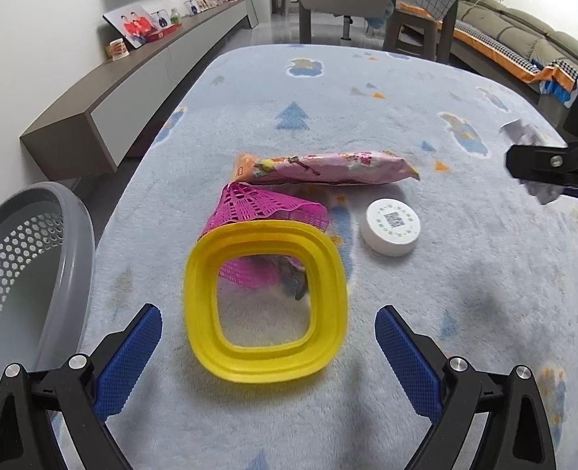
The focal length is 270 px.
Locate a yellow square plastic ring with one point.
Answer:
[265, 302]

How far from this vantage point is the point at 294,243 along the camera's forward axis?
0.123 metres

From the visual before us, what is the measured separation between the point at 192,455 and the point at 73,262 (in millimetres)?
136

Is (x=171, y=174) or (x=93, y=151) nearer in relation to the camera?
(x=171, y=174)

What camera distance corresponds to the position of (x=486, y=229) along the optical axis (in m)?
0.171

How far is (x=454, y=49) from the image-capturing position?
5.134 ft

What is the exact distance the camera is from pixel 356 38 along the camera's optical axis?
2.043m

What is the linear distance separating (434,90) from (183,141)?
355mm

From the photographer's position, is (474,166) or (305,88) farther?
(305,88)

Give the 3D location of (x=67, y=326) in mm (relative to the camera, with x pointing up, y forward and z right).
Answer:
(-56, 111, -130)

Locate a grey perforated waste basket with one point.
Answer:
(16, 289)

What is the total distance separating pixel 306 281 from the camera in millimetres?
140

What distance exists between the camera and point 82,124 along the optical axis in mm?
456

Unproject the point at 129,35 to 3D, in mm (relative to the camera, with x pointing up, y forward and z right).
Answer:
(829, 725, -641)

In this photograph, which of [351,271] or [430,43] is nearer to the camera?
[351,271]

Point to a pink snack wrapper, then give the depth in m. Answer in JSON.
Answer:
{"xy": [326, 167], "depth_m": 0.165}

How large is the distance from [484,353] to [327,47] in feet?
1.690

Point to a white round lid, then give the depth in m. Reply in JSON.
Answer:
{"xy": [393, 226], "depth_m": 0.158}

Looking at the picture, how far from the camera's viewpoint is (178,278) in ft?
0.490

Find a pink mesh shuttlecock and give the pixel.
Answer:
(260,211)

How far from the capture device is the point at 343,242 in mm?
165

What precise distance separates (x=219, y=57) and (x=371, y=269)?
443 mm

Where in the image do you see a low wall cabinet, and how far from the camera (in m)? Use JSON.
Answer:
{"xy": [130, 84], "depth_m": 0.588}
